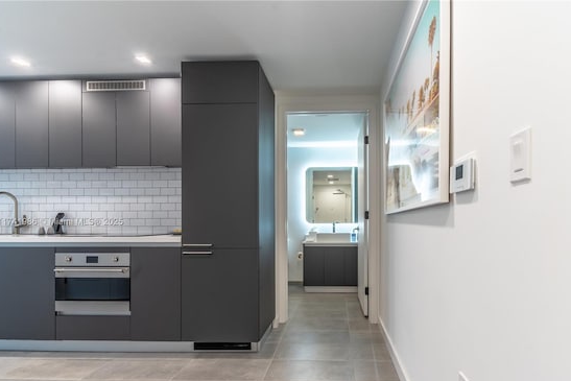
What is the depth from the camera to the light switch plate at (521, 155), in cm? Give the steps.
Opposite edges: (520, 130), (520, 182)
True span parallel to the image plane ~ 12.3 cm
Span in pixels = 182 - 130 = 52 px
Focal length ~ 330 px
Depth = focal length * true span / span in pixels = 330 * 12.3 / 52 = 78.1 cm
